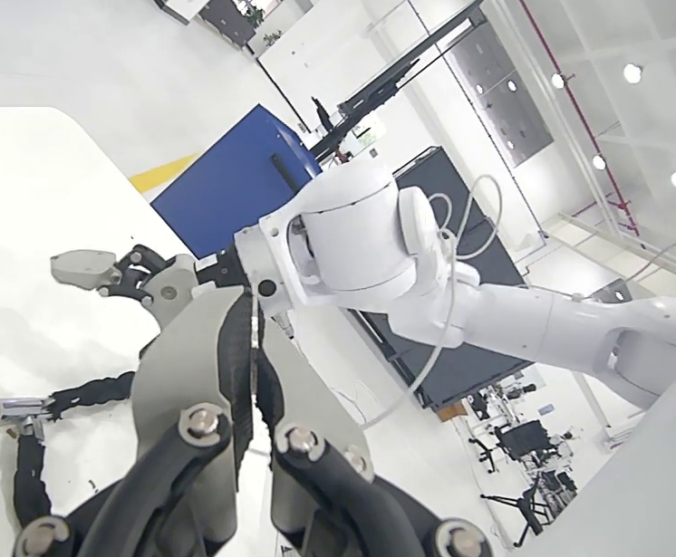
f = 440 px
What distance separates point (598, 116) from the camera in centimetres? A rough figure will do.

approximately 643 centimetres

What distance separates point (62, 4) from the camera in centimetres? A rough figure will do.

approximately 268 centimetres

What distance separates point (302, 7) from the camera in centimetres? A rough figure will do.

approximately 655 centimetres

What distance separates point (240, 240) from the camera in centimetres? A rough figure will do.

approximately 33 centimetres

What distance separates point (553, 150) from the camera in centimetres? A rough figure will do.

approximately 702 centimetres

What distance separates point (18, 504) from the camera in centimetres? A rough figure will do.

approximately 25 centimetres

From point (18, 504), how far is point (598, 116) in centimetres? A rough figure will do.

approximately 750 centimetres

